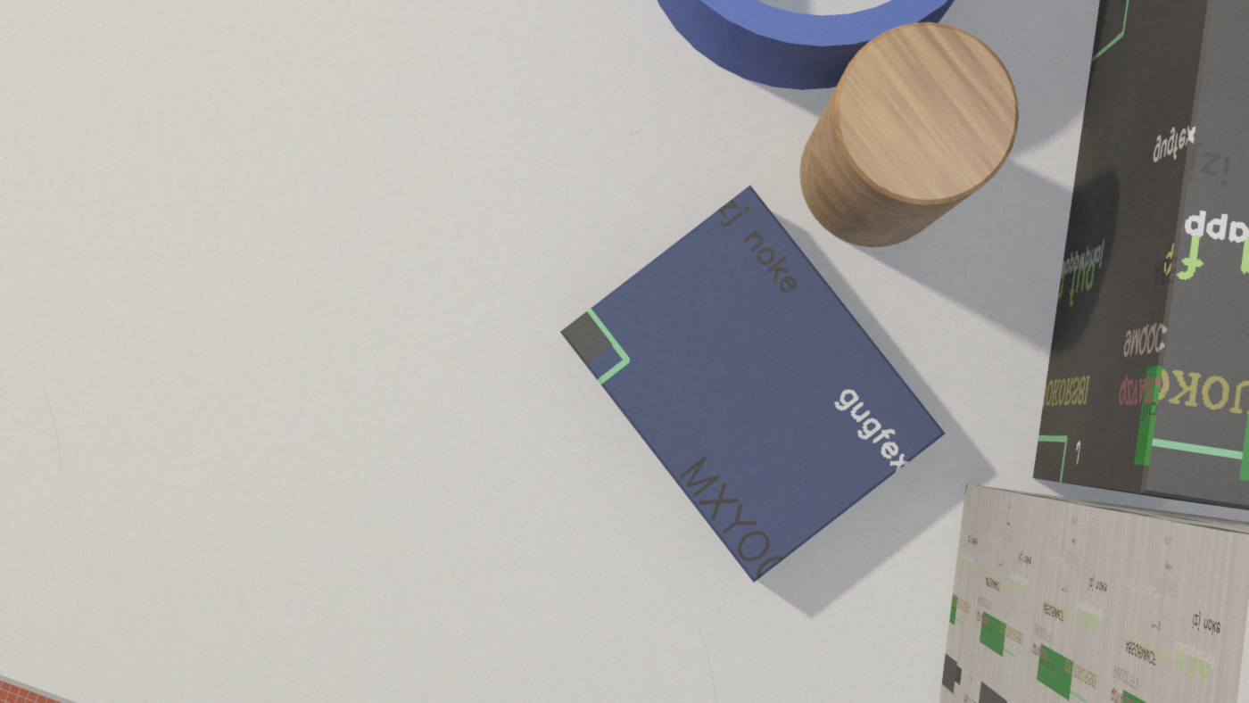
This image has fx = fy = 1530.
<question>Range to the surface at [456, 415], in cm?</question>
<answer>41.4</answer>
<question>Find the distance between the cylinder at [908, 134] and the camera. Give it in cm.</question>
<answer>33.4</answer>
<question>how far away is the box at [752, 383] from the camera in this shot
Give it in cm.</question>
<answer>39.2</answer>
